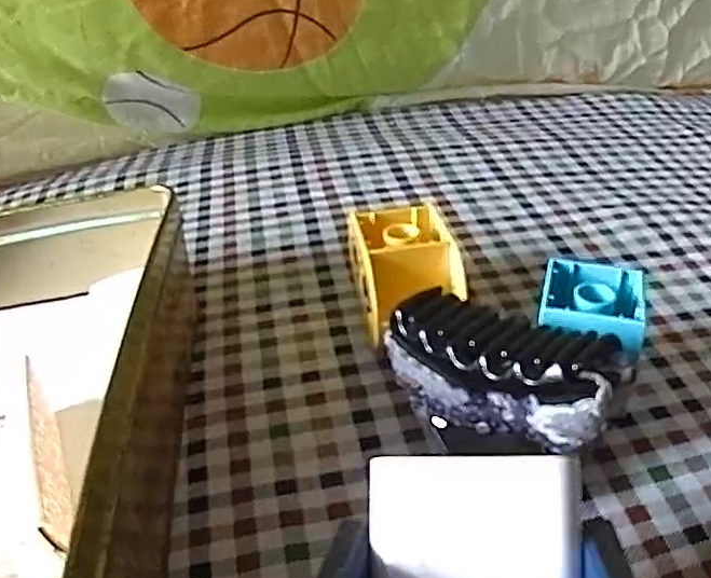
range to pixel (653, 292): 26.3 centimetres
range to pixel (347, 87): 44.5 centimetres
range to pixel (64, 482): 18.4 centimetres
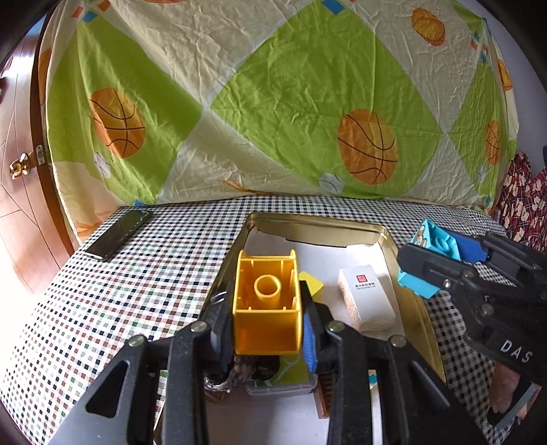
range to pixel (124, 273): 24.8 centimetres
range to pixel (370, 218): 38.5 centimetres
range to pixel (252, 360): 11.0 centimetres
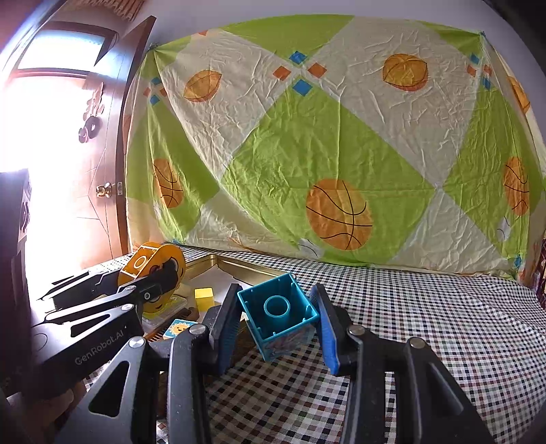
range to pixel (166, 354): 6.3 centimetres
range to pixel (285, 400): 15.7 centimetres
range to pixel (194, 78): 48.5 centimetres
